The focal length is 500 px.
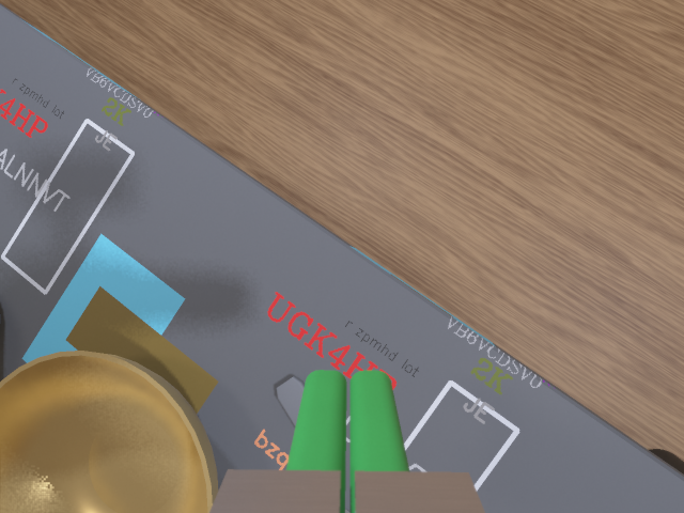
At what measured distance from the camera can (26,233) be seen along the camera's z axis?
0.38 meters

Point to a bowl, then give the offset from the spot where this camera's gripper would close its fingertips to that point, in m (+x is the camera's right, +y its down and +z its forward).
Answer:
(100, 439), offset (-0.171, 0.088, 0.192)

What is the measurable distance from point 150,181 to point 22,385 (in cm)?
15.6

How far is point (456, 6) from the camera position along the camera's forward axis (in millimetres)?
1032

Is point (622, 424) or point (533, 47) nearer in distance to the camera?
point (622, 424)

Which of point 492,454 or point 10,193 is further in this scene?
point 10,193

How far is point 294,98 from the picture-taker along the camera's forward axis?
1.09 meters

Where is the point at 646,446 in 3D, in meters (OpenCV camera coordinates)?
(0.558, 0.348, 0.922)

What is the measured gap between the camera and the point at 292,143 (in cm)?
108.9

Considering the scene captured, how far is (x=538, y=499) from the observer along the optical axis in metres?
0.30

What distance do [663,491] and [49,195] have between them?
0.45m

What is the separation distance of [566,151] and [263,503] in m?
1.02

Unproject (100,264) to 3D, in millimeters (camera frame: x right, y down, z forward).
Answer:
(-175, 6, 365)

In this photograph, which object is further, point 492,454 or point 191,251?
point 191,251

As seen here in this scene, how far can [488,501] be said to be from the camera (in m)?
0.30

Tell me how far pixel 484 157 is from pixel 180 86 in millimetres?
699

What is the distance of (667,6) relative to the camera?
0.95 meters

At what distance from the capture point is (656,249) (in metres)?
0.94
